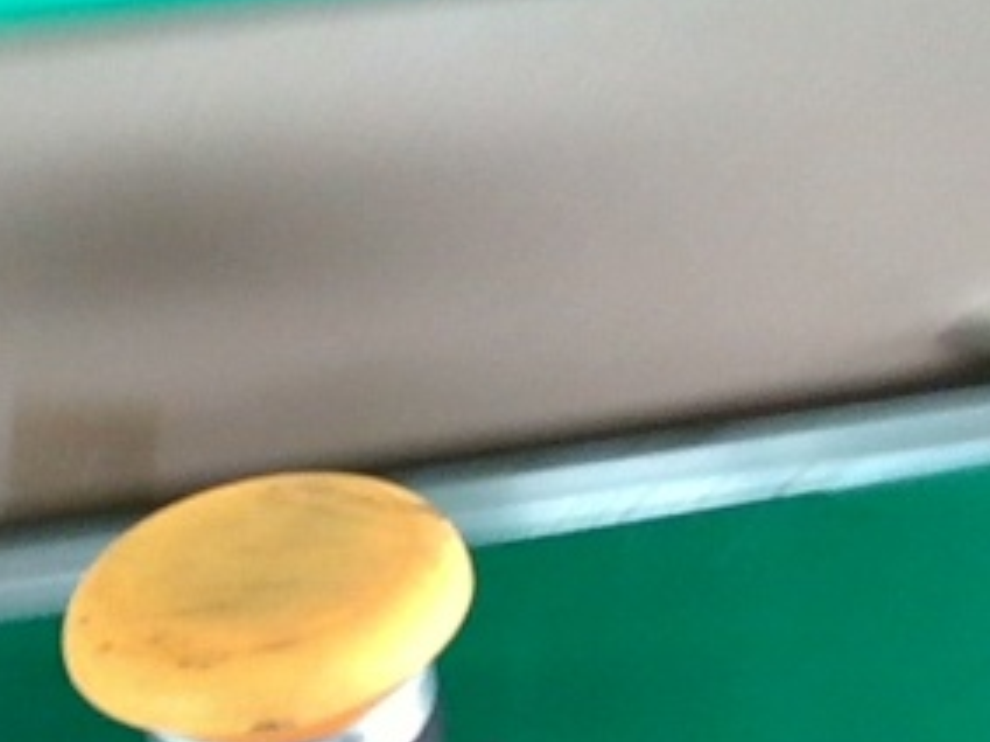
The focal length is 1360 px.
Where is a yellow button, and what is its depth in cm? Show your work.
Pixel: (267, 607)
Edge pixels: (68, 612), (463, 612)
Size in pixels = 463 - 68 = 395 px
Physical size ≈ 3.9 cm
Depth = focal length · physical size / size in pixels = 1360 · 3.9 / 395 = 13.4 cm
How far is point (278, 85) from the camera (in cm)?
26.2
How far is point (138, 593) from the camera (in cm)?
13.4
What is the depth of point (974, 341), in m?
0.293
